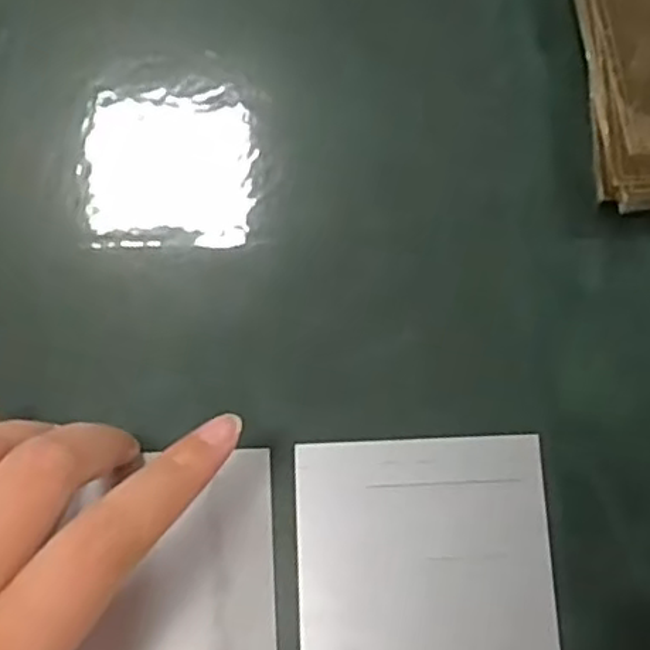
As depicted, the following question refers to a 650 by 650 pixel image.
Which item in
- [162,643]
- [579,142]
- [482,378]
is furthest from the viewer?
[579,142]

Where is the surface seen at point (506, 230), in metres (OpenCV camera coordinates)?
(0.063, -0.033, 0.280)

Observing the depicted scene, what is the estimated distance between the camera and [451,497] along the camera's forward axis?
0.255m

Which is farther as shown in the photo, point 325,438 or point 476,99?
point 476,99

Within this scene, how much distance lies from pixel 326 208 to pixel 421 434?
0.280 feet

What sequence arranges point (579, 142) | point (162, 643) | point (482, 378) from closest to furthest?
point (162, 643) < point (482, 378) < point (579, 142)

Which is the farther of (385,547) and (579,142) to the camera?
(579,142)

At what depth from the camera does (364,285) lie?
272 mm

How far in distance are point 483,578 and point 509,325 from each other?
0.276ft

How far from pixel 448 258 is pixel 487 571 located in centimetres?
10.6

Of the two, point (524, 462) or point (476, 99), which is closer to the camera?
point (524, 462)

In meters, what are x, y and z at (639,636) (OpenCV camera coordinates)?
(0.098, 0.097, 0.239)

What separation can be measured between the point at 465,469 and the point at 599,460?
0.043 metres

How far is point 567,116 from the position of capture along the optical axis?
29.3 centimetres

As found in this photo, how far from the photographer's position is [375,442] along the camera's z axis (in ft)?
0.853

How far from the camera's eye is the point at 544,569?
24.4 cm

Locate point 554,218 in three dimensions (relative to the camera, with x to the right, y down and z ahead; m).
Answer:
(0.081, -0.037, 0.282)

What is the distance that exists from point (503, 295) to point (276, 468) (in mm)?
96

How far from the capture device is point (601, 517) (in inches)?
9.80

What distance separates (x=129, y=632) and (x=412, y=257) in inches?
6.04

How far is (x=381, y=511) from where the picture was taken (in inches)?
10.01

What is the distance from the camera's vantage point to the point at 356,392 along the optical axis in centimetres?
26.3

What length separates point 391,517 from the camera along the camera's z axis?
254 millimetres
